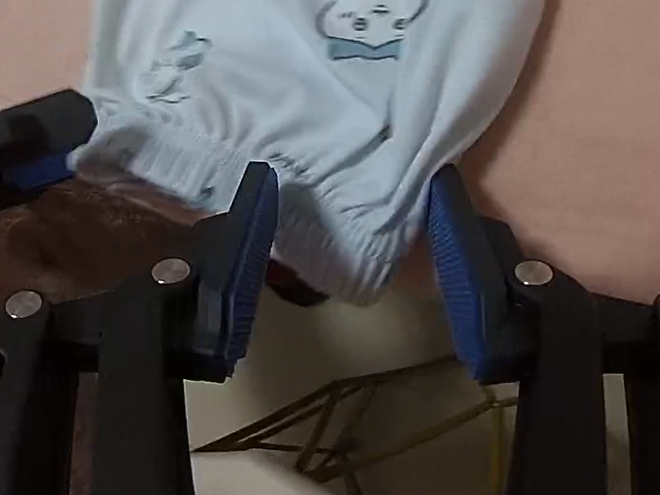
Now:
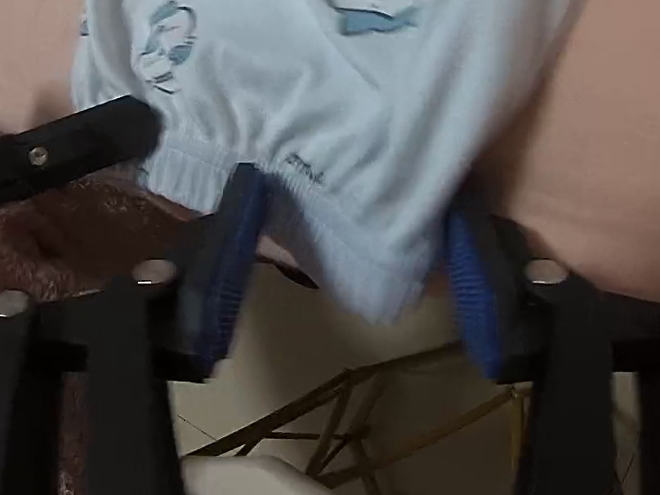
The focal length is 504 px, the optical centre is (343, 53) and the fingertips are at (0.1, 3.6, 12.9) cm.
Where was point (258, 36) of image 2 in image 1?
[255, 57]
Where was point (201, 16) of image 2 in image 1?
[213, 45]
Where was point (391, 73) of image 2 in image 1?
[375, 92]
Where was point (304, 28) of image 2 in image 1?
[297, 53]
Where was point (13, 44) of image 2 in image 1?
[20, 61]
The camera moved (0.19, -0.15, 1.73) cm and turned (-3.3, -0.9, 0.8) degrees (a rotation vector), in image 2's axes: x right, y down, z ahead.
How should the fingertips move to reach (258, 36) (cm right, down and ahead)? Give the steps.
Match in image 1: (255, 57)
Lens distortion: small
With the camera's turn undone = (255, 57) rotated by (3.3, 0.9, -0.8) degrees = (263, 29)
Parallax in y = 29 − 36 = -7 px, too small to triangulate
Depth by eye ≈ 13.6 cm
Right of the camera = (x − centre x) × depth / focal length = (258 − 343) × 13.6 / 504 = -2.3 cm
Down from the camera = (y − centre y) × depth / focal length = (36 − 53) × 13.6 / 504 = -0.5 cm
From the fingertips = (right, down, depth) − fingertips = (-2.3, -0.5, 13.6) − (0.1, 3.6, 12.9) = (-2.4, -4.1, 0.7) cm
If I closed now, would that point be between the fingertips? no
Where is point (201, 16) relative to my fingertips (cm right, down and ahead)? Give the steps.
Match in image 1: (213, 45)
Lens distortion: small
With the camera's turn undone = (213, 45) rotated by (3.3, 0.9, -0.8) degrees = (221, 18)
Parallax in x = 221 − 201 = 20 px
Pixels from centre = 221 − 343 = -122 px
Depth = (focal length × move right − pixels from centre × move ahead) / parallax = (504 × 0.19 − (-122) × 1.73) / 20 = (95.76 − (-211.06)) / 20 = 306.82 / 20 = 15.3 cm
Right of the camera = (x − centre x) × depth / focal length = (201 − 343) × 15.3 / 504 = -4.3 cm
Down from the camera = (y − centre y) × depth / focal length = (16 − 53) × 15.3 / 504 = -1.1 cm
From the fingertips = (right, down, depth) − fingertips = (-4.3, -1.1, 15.3) − (0.1, 3.6, 12.9) = (-4.4, -4.7, 2.4) cm
If I closed now, would that point be between the fingertips? no
